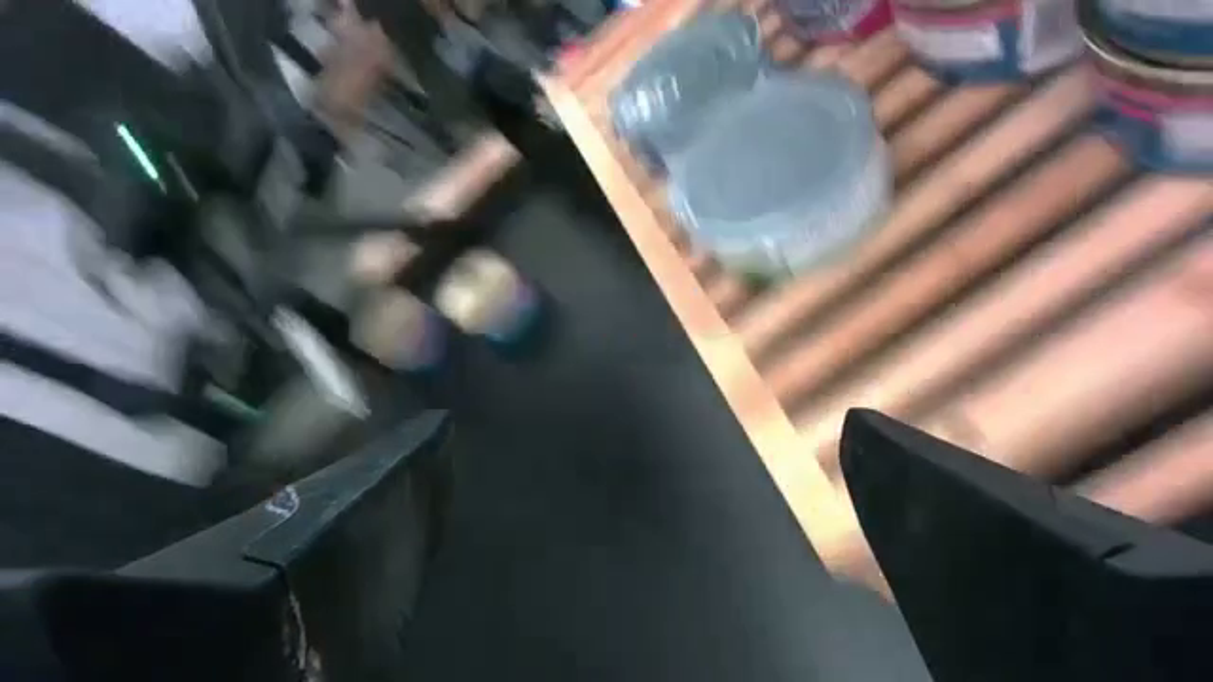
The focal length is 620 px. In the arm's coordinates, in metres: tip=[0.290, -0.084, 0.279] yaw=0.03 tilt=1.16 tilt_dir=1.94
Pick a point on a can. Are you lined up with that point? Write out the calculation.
Can: pixel (982, 40)
Spot straight below the gripper: below the picture
Offset right in the picture ≈ 0.094 m
Offset up in the picture ≈ 0.160 m
Picture right, in the arm's axes = (cos(yaw), sin(yaw)) = (cos(0.03), sin(0.03)) = (1.000, 0.030)
Picture up, in the arm's axes = (-sin(yaw), cos(yaw)) = (-0.030, 1.000)
Move = offset right × picture right + offset up × picture up = 0.094 × (1.000, 0.030) + 0.160 × (-0.030, 1.000) = (0.089, 0.163) m
New position = tip + move = (0.290, -0.084) + (0.089, 0.163) = (0.379, 0.079) m
Distance to move = √(0.089² + 0.163²) = 0.186 m
Lined up (within 0.02 m)? 0.186 ≥ 0.02, so no
